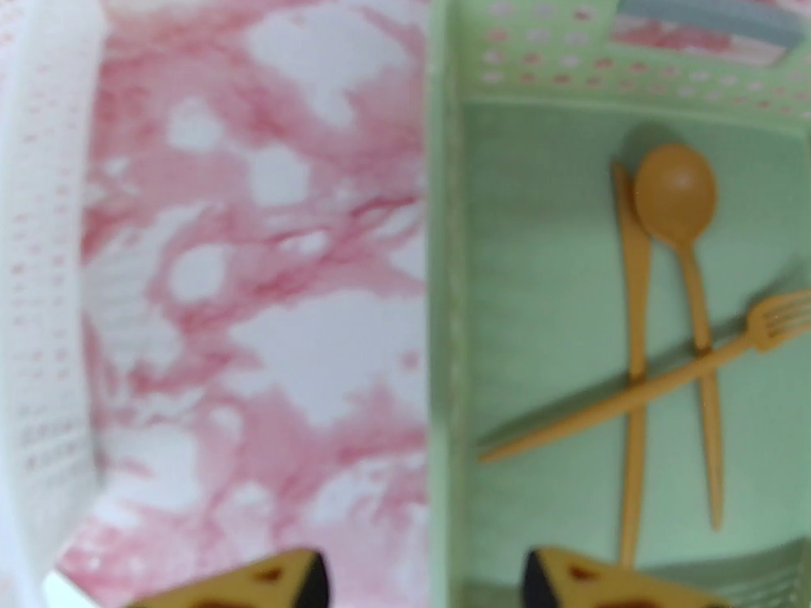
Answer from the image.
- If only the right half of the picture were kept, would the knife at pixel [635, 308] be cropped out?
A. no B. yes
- A. no
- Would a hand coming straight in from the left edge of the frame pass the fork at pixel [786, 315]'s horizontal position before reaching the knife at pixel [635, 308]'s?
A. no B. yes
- A. no
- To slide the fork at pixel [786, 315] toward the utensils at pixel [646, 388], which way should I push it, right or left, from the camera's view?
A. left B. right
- A. left
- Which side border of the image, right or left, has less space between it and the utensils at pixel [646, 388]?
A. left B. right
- B. right
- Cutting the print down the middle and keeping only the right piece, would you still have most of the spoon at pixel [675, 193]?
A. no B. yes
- B. yes
